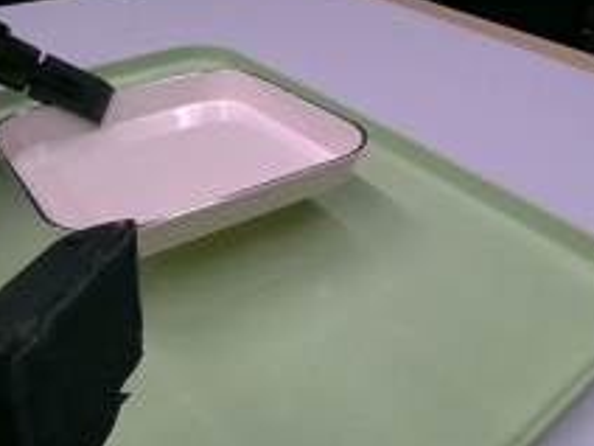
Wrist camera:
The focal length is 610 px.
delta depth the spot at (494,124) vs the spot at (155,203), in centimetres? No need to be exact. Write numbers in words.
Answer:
twelve centimetres
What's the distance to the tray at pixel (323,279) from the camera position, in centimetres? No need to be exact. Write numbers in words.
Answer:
twenty-eight centimetres
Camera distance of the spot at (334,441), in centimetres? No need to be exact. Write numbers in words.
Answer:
twenty-one centimetres
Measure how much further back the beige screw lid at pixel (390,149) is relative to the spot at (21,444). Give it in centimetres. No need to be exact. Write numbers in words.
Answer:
no beige screw lid visible
